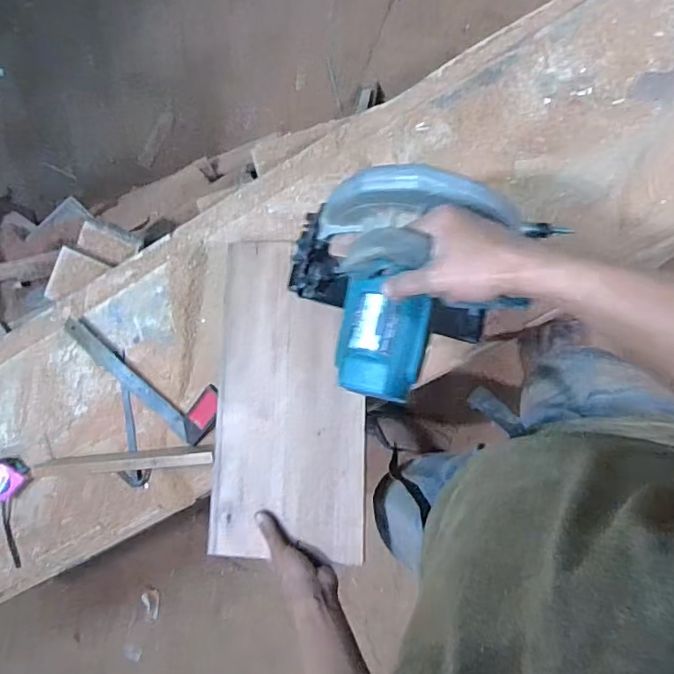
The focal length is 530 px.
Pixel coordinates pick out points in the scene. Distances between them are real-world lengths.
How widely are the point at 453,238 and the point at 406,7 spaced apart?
4.996ft

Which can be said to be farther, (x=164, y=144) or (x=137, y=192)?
(x=164, y=144)

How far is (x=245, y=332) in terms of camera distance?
0.80m

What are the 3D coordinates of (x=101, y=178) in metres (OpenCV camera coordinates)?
(-0.822, -0.554, 1.807)

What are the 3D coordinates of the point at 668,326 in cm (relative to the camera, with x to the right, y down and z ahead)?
(22.2, -0.7, 37.0)

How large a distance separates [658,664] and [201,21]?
2.00 meters

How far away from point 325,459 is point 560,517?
453mm

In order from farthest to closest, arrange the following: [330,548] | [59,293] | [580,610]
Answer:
[59,293] > [330,548] > [580,610]

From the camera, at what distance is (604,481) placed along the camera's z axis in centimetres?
37.6

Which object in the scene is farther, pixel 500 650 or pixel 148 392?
pixel 148 392

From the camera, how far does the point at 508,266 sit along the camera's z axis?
42.5cm

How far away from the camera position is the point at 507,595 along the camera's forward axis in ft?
1.01

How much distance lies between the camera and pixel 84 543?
0.96 meters

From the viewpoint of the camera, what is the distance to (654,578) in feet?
0.78

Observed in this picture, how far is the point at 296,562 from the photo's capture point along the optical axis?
2.280 feet

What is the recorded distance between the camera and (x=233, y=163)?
1441 millimetres

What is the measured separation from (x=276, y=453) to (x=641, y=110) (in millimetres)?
717

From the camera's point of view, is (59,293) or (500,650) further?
(59,293)

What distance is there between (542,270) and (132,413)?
73.9 cm

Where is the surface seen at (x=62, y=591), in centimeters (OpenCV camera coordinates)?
(-87.2, 80.7, 166.0)

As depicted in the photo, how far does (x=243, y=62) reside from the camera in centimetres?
173.8

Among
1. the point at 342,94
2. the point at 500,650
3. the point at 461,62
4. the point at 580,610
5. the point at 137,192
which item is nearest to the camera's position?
the point at 580,610

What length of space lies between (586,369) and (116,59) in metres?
1.76
